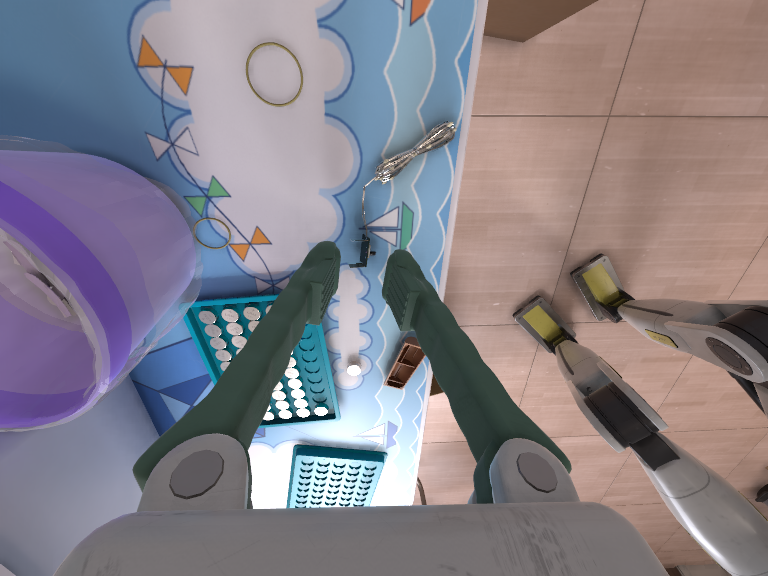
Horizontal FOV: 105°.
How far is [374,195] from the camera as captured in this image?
0.608 feet

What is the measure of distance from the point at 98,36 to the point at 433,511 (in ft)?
0.778

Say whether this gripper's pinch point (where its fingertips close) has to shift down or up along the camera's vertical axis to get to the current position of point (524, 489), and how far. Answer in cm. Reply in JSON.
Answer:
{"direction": "down", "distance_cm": 5.6}

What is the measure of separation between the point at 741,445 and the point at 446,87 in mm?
2198

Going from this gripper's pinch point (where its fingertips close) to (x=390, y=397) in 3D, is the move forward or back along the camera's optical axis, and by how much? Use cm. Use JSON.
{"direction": "forward", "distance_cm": 9.4}

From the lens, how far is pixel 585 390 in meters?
0.611

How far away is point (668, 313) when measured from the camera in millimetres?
600

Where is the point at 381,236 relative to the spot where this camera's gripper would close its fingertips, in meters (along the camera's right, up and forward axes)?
(0.011, 0.025, 0.022)

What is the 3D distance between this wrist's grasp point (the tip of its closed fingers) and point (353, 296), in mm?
47

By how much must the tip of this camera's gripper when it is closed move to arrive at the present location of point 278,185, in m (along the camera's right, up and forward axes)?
(-0.051, 0.052, 0.004)

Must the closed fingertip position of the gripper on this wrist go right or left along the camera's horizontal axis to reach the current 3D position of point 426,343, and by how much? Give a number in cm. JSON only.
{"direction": "right", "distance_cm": 3.2}

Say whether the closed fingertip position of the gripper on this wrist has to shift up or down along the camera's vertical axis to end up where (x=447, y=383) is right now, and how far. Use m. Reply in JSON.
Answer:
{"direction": "down", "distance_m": 0.047}

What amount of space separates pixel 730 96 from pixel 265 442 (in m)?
1.186

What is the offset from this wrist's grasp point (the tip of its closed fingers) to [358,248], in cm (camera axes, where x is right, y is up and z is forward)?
(-0.4, 1.7, 2.5)

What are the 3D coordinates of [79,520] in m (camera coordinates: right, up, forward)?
(-0.187, -0.143, 0.183)

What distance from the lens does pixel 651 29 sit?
0.635 metres

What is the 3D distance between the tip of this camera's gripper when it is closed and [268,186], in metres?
0.077

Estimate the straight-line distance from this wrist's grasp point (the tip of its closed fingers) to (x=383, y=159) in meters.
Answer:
0.068

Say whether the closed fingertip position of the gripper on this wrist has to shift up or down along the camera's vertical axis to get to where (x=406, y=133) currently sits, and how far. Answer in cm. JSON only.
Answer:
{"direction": "up", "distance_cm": 7.9}

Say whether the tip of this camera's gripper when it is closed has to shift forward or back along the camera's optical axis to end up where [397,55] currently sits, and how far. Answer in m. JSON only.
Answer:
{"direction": "back", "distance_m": 0.023}
